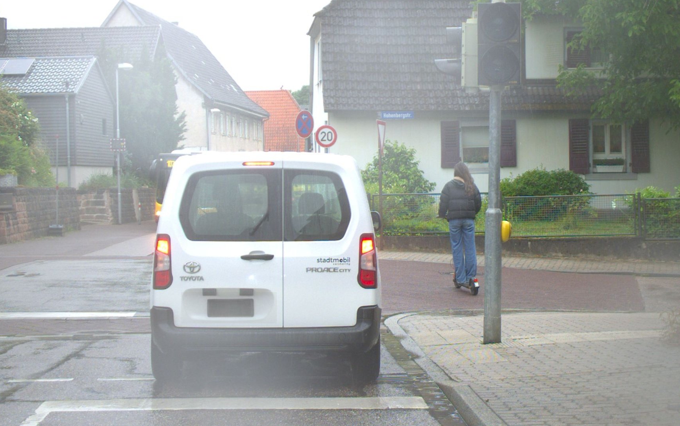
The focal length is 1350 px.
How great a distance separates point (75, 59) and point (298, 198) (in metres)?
48.2

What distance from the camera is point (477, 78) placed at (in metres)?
12.6

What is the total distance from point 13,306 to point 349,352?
8.30m

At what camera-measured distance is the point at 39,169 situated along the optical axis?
132 ft

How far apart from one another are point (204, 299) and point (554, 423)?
119 inches

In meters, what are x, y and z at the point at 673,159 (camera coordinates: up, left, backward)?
(1.44, -9.08, -36.84)

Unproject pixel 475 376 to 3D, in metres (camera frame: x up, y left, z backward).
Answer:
(-1.29, -1.08, -10.76)

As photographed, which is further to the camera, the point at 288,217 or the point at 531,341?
the point at 531,341

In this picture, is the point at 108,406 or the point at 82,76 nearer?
the point at 108,406

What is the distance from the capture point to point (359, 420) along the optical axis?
9.82m

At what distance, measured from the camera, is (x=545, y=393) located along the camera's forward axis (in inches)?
367

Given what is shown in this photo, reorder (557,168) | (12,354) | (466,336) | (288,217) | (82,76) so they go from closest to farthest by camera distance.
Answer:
(288,217), (12,354), (466,336), (557,168), (82,76)

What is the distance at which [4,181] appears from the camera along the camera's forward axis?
125ft

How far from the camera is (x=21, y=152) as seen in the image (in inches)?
1528

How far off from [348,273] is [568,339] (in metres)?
3.72

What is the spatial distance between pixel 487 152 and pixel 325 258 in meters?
27.3

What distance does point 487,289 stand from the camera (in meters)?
19.0

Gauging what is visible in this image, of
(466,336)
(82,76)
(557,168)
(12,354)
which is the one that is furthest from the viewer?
(82,76)

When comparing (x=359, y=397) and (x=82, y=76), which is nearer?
(x=359, y=397)

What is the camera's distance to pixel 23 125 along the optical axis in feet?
132

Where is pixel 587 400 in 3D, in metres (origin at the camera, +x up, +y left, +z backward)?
(-1.23, -1.63, -8.92)

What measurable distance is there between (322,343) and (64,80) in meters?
46.0

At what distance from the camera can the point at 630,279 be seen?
22584mm
